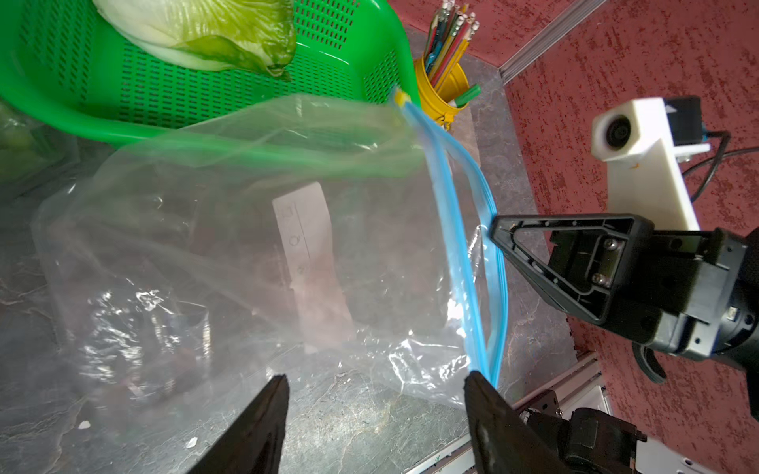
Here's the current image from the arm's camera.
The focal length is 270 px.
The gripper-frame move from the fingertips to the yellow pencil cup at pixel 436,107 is 3.3 inches to the right, 2.7 inches up and 13.9 inches forward.
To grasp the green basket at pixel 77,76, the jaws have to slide left.
